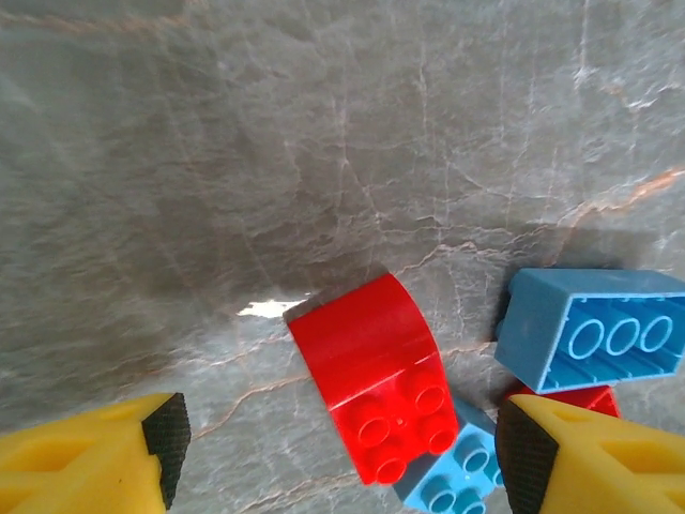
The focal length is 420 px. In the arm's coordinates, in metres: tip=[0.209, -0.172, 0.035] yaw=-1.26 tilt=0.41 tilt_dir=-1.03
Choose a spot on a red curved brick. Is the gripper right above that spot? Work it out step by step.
Red curved brick: at (375, 369)
Where the gripper would land: (327, 388)
Gap right in the picture ≈ 0.012 m
Gap up in the picture ≈ 0.002 m
Picture right, in the arm's axes = (cos(yaw), sin(yaw)) = (cos(-1.26), sin(-1.26)) = (0.306, -0.952)
Picture up, in the arm's axes = (-sin(yaw), cos(yaw)) = (0.952, 0.306)
Move = gap right × picture right + gap up × picture up = 0.012 × (0.306, -0.952) + 0.002 × (0.952, 0.306) = (0.006, -0.011) m
Target = tip + move = (0.209, -0.172) + (0.006, -0.011) = (0.215, -0.183) m
Distance to move = √(0.006² + (-0.011)²) = 0.013 m
Lined up (within 0.02 m)? 0.013 < 0.02, so yes
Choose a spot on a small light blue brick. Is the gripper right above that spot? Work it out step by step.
Small light blue brick: at (455, 481)
Where the gripper would land: (327, 388)
Gap right in the picture ≈ 0.039 m
Gap up in the picture ≈ -0.045 m
Picture right, in the arm's axes = (cos(yaw), sin(yaw)) = (cos(-1.26), sin(-1.26)) = (0.306, -0.952)
Picture up, in the arm's axes = (-sin(yaw), cos(yaw)) = (0.952, 0.306)
Move = gap right × picture right + gap up × picture up = 0.039 × (0.306, -0.952) + (-0.045) × (0.952, 0.306) = (-0.031, -0.051) m
Target = tip + move = (0.209, -0.172) + (-0.031, -0.051) = (0.178, -0.223) m
Distance to move = √((-0.031)² + (-0.051)²) = 0.060 m
Lined up (within 0.02 m)? 0.060 ≥ 0.02, so no
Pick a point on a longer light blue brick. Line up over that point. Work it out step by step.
Longer light blue brick: at (595, 328)
Where the gripper would land: (327, 388)
Gap right in the picture ≈ 0.082 m
Gap up in the picture ≈ 0.001 m
Picture right, in the arm's axes = (cos(yaw), sin(yaw)) = (cos(-1.26), sin(-1.26)) = (0.306, -0.952)
Picture up, in the arm's axes = (-sin(yaw), cos(yaw)) = (0.952, 0.306)
Move = gap right × picture right + gap up × picture up = 0.082 × (0.306, -0.952) + 0.001 × (0.952, 0.306) = (0.026, -0.078) m
Target = tip + move = (0.209, -0.172) + (0.026, -0.078) = (0.235, -0.250) m
Distance to move = √(0.026² + (-0.078)²) = 0.082 m
Lined up before the move (within 0.02 m)? 0.082 ≥ 0.02, so no
